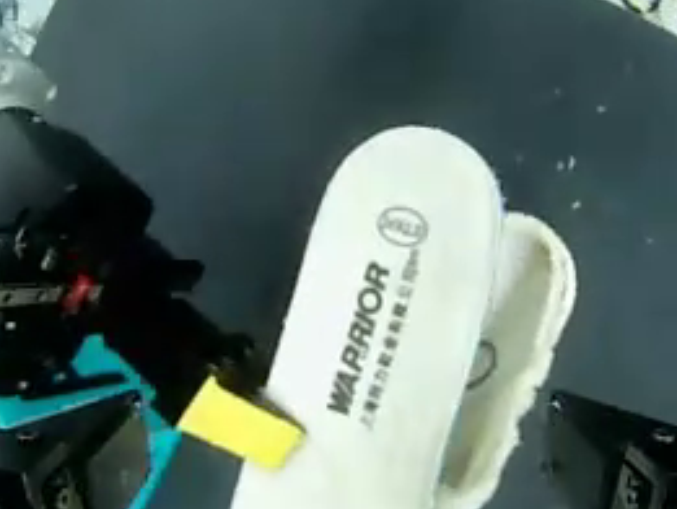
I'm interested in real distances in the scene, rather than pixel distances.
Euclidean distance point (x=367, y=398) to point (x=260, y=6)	0.331 m
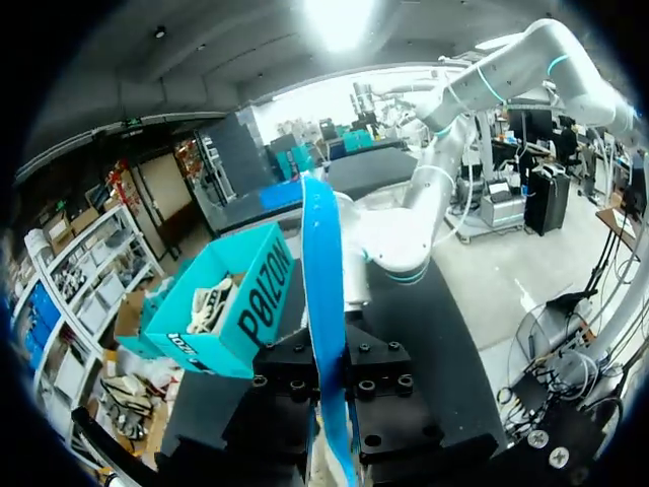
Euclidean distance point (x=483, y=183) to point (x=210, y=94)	4.686 m
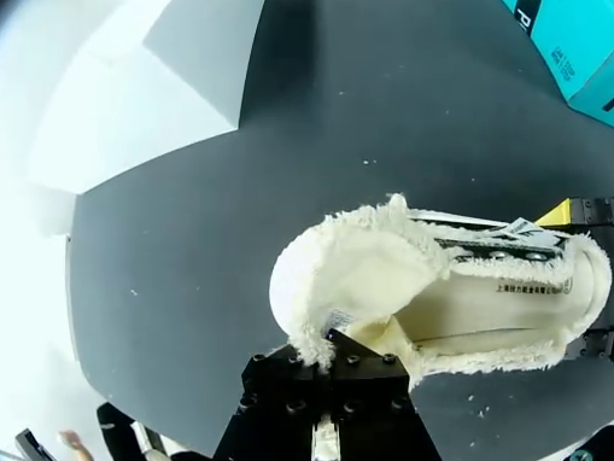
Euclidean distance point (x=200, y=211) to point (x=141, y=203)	0.106 m
